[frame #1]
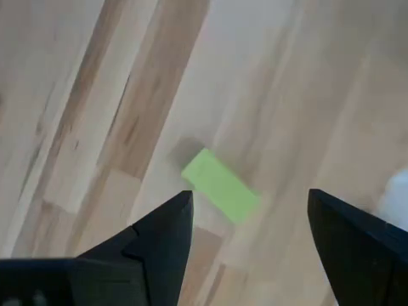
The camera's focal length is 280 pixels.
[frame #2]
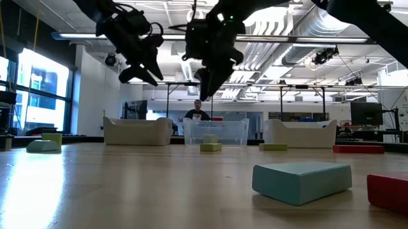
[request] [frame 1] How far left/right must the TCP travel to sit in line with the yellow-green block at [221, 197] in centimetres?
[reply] Left: 1.5 cm.
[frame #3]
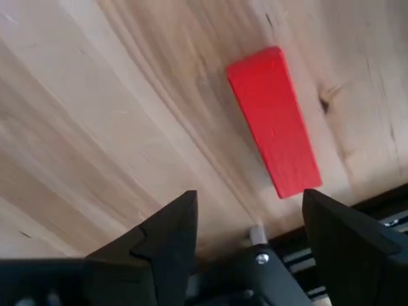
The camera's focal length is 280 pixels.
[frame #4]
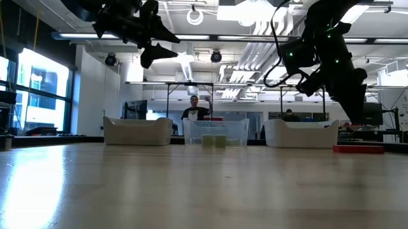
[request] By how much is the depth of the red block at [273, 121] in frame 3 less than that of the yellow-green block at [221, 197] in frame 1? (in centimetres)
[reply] 7.0 cm.
